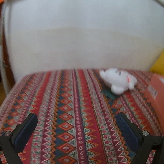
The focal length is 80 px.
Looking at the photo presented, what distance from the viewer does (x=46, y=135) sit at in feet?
0.670

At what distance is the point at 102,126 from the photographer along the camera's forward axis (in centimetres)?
24.9

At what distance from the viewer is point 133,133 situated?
2.18 inches

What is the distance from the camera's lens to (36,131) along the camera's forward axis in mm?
209

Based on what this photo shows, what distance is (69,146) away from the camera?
0.183 metres

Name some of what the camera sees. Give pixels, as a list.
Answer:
- white plush toy (118,80)
- orange box (161,100)
- patterned red bedspread (67,108)

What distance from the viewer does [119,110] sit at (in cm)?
30.7

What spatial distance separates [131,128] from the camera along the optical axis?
2.45 inches
